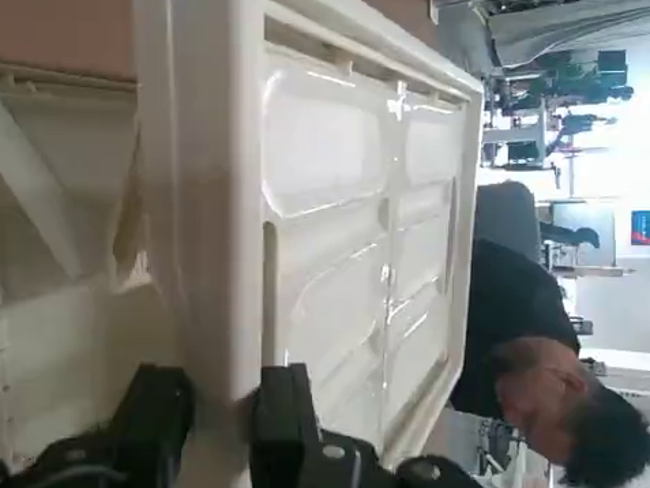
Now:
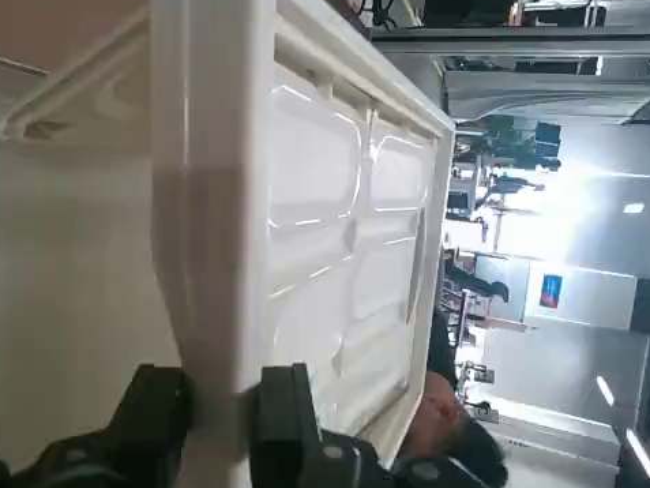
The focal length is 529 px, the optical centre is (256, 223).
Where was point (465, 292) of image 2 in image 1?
[548, 244]
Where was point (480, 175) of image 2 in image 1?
[546, 119]
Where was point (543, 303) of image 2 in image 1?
[635, 242]
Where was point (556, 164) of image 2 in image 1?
[628, 91]
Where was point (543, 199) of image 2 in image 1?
[616, 133]
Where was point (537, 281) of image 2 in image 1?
[625, 220]
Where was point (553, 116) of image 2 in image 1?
[616, 41]
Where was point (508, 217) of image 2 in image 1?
[581, 158]
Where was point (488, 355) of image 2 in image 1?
[582, 305]
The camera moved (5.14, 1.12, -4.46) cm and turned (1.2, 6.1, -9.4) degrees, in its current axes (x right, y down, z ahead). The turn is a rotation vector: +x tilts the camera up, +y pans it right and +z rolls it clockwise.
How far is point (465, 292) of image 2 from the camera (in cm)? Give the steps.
Same point in image 1: (548, 244)
Lens distortion: small
Corrected for the turn = (548, 244) rotated by (-1.2, -6.1, 9.4) degrees = (471, 294)
Parallax in x = 471 - 465 = 6 px, too small to triangulate
Depth by eye: about 624.1 cm
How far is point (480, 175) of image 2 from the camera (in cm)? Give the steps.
Same point in image 1: (546, 119)
Lens distortion: small
Corrected for the turn = (546, 119) rotated by (-1.2, -6.1, 9.4) degrees = (487, 177)
Parallax in x = 487 - 480 = 7 px, too small to triangulate
Depth by eye: about 588.2 cm
